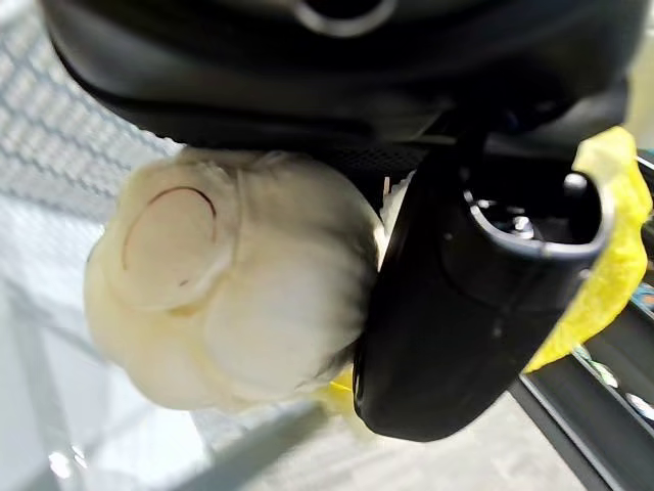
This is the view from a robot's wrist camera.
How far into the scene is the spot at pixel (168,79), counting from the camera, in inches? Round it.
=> 2 inches.
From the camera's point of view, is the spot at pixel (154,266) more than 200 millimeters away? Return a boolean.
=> False
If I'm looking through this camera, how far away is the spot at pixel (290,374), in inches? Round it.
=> 3 inches.
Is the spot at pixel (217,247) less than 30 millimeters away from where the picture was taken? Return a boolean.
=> False
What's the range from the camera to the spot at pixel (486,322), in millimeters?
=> 65 millimeters.
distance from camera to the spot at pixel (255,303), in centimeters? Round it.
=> 7 centimeters.
